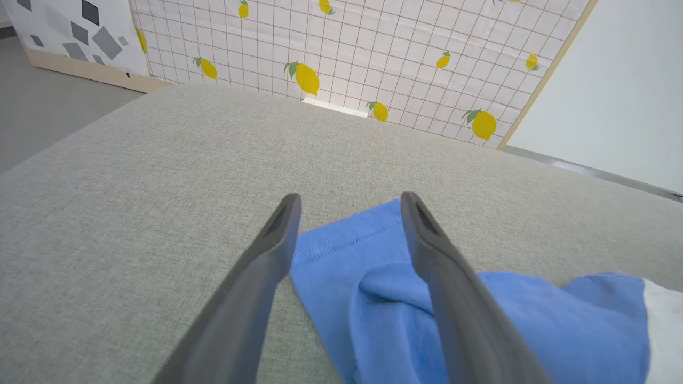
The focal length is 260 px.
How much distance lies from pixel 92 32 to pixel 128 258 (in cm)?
115.8

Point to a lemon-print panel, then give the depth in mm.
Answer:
[347, 53], 786 mm

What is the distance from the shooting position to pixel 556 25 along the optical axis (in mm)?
656

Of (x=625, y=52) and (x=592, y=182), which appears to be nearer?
(x=592, y=182)

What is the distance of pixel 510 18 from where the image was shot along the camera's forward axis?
26.19 inches

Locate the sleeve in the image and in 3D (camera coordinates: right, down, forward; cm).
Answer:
(383, 319), at (2.5, 7.6, 14.4)

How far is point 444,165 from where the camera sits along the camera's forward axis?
30.4 cm

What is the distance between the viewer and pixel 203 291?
152mm

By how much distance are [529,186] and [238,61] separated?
2.891ft

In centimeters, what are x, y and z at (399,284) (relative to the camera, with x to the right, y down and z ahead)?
(3.6, 6.1, 15.6)

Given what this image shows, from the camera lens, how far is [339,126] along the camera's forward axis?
339mm

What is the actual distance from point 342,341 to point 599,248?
265mm

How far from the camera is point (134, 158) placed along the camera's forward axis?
0.23 m

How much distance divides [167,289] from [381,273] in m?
0.13

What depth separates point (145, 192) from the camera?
0.666ft

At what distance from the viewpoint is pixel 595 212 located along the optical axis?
29.1 centimetres

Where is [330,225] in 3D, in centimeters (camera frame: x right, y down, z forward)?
(-0.7, 3.2, 20.0)

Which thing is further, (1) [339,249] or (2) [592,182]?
(2) [592,182]

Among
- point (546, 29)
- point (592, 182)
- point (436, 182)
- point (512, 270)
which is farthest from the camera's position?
point (546, 29)
